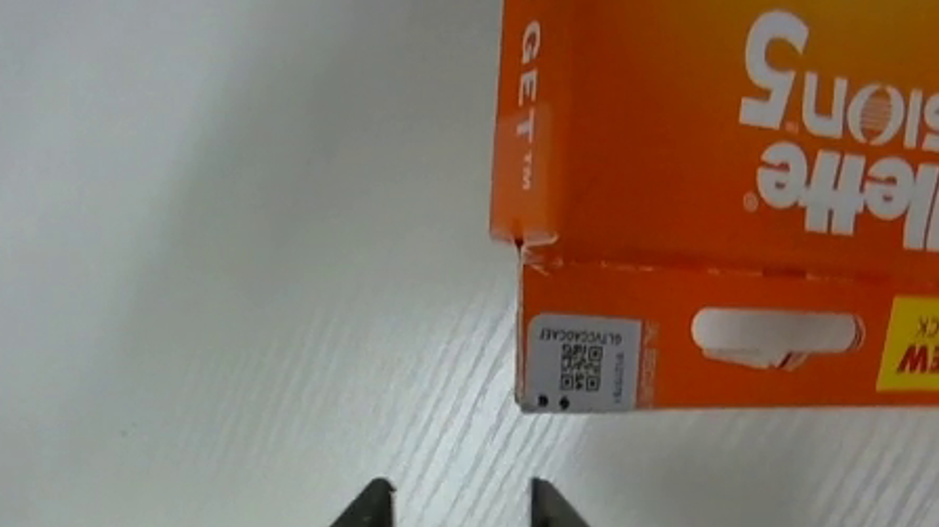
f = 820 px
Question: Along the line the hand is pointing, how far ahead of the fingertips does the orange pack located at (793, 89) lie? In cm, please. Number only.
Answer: 3.3

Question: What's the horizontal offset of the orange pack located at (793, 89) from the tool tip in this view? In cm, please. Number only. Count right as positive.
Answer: +5.1

